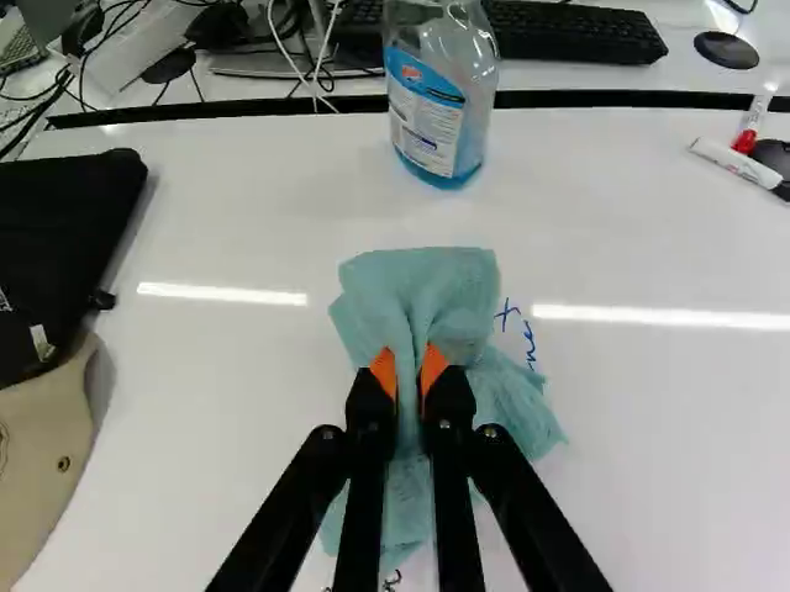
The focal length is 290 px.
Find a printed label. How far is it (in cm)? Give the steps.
Position in the image: (422, 114)
Edge pixels: (424, 64), (431, 171)
Span in pixels = sqrt((431 - 424)^2 + (171 - 64)^2) = 107 px
True span: about 9.3 cm
Distance = focal length * true span / span in pixels = 290 * 9.3 / 107 = 25.2 cm
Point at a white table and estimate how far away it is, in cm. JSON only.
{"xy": [236, 408], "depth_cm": 25.6}
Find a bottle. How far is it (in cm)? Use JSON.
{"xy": [468, 74], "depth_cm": 22.9}
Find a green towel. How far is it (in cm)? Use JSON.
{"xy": [451, 278], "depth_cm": 16.6}
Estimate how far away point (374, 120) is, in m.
0.38
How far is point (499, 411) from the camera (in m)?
0.18
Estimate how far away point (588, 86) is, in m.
0.38
